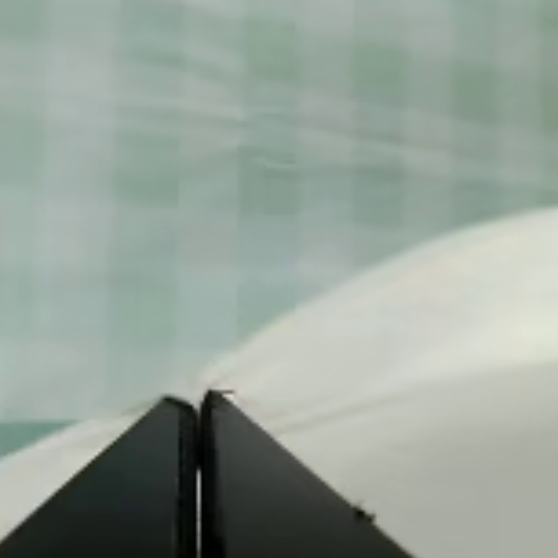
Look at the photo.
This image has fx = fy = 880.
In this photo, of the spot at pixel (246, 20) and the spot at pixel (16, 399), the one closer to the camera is the spot at pixel (16, 399).
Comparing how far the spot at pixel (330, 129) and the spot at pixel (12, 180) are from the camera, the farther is the spot at pixel (330, 129).
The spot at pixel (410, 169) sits 57.9 centimeters from the camera.
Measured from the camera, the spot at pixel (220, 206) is 50.7 centimeters away.
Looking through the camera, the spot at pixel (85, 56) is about 47.8 centimeters away.
